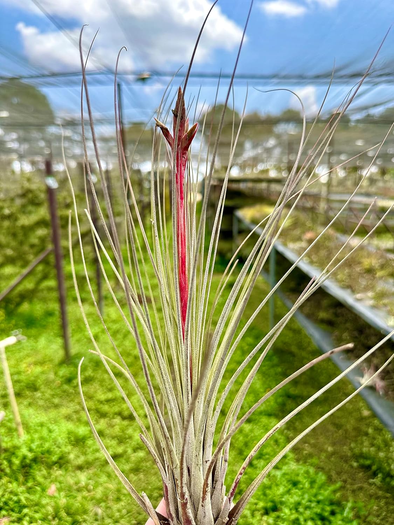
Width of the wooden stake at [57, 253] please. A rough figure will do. around 5 cm
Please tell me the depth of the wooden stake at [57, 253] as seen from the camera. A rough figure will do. around 313 cm
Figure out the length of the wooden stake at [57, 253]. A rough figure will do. around 145 cm
